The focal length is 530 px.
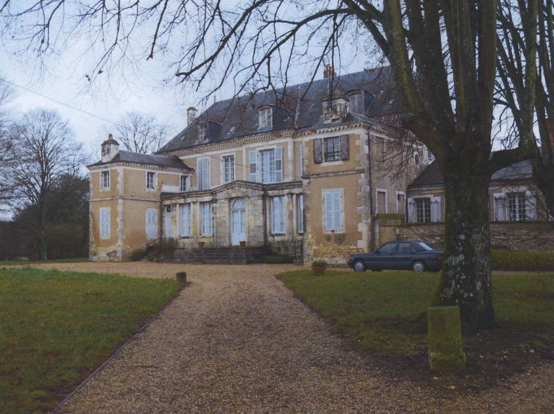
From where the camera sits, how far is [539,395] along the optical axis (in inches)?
199

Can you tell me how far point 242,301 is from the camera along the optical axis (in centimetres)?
1194

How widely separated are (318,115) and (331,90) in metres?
19.2

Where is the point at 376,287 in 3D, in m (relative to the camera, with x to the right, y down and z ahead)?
(2.49, 2.00, 13.25)

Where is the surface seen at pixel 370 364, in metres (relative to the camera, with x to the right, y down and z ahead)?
(1.08, 1.82, 6.13)

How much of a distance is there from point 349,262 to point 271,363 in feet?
46.1

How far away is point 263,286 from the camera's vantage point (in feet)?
49.5

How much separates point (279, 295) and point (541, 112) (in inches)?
276

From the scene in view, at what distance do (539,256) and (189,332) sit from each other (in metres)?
15.0

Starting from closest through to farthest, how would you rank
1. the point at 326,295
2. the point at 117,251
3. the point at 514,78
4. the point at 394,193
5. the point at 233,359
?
1. the point at 233,359
2. the point at 514,78
3. the point at 326,295
4. the point at 394,193
5. the point at 117,251

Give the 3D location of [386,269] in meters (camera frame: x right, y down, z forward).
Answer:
(4.09, 2.32, 19.73)

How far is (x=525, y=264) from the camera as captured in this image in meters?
19.0

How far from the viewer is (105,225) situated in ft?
108

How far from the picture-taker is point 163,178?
33.9 metres

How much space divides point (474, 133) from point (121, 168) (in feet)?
91.7

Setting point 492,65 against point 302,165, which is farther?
point 302,165

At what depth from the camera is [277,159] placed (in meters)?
30.3

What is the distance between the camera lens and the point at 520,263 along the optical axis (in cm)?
1908

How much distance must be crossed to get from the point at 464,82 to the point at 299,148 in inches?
888

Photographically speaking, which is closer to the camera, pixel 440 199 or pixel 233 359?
pixel 233 359

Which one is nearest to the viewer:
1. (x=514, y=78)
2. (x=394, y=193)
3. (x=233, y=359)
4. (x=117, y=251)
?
(x=233, y=359)

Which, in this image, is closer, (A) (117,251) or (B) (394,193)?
(B) (394,193)

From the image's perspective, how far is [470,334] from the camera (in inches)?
272
